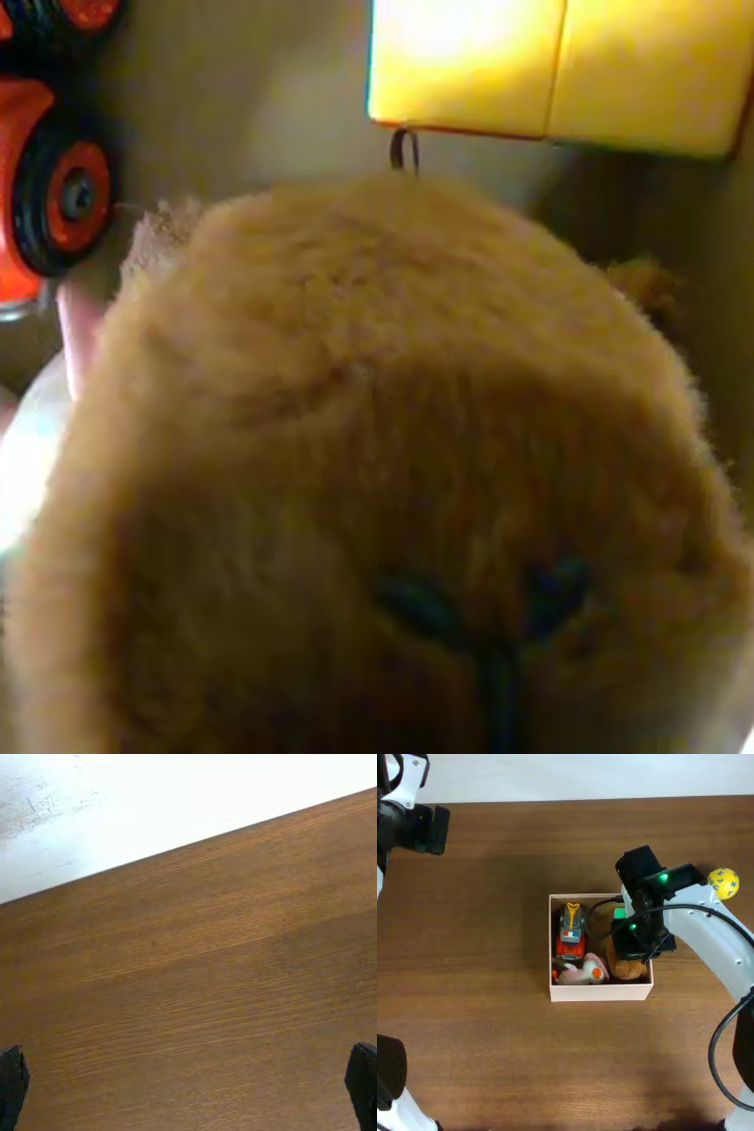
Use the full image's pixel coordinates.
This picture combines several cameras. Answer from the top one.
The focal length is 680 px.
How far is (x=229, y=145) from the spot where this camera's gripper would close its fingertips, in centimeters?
10.4

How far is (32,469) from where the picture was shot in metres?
0.133

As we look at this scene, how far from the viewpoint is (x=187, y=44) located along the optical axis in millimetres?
140

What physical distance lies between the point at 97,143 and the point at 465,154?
74 mm

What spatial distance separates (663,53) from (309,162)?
7.9cm

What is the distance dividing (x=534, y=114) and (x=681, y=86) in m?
0.018

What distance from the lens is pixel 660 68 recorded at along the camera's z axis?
0.276ft

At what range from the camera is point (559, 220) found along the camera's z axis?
13.8 cm

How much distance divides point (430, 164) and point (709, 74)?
0.063 m

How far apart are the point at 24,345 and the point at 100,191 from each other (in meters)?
0.051

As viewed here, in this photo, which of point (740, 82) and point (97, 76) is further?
point (97, 76)

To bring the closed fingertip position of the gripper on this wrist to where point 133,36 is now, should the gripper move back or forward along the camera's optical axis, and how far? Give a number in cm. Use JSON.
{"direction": "forward", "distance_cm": 4.5}

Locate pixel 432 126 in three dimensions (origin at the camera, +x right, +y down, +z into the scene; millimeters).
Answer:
(8, -34, 93)

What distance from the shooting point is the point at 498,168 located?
5.37 inches

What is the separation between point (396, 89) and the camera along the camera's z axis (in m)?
0.091

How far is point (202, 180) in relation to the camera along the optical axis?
15.0cm

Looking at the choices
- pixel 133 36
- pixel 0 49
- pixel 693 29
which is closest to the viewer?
pixel 693 29

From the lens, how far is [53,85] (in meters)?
0.137

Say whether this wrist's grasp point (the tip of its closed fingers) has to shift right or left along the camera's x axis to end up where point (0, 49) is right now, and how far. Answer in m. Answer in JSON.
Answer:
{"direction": "left", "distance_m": 0.065}

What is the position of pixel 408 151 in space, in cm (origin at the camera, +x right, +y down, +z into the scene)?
(0.7, -4.6, 13.8)

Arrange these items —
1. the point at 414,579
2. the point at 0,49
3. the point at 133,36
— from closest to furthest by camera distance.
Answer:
the point at 414,579 < the point at 0,49 < the point at 133,36

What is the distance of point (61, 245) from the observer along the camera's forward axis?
0.135 m

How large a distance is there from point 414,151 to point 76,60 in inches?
2.67

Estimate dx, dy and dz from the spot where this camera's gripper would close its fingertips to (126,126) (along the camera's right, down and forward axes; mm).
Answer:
(-57, -88, 52)

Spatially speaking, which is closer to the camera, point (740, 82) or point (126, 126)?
point (740, 82)

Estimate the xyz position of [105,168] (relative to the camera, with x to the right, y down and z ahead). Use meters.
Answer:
(-0.056, -0.043, 0.141)

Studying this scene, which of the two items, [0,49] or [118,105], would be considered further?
[118,105]
